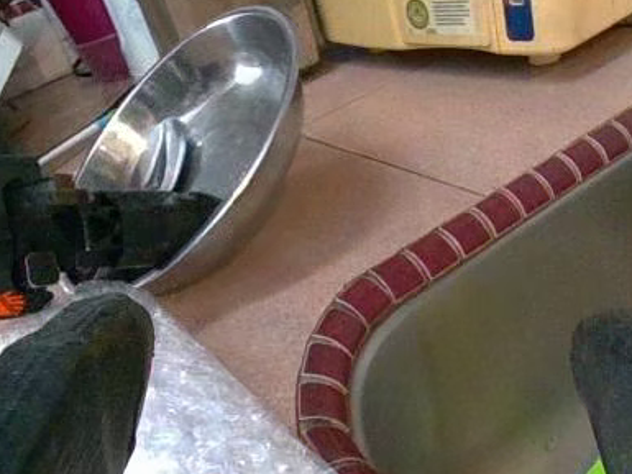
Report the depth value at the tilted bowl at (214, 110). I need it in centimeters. 36.8 centimeters
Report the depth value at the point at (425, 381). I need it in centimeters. 27.6 centimeters
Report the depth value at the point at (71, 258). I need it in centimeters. 24.7 centimeters
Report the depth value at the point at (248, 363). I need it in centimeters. 24.1 centimeters
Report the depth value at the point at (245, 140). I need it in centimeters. 34.1 centimeters
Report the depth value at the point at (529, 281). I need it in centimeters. 30.2 centimeters
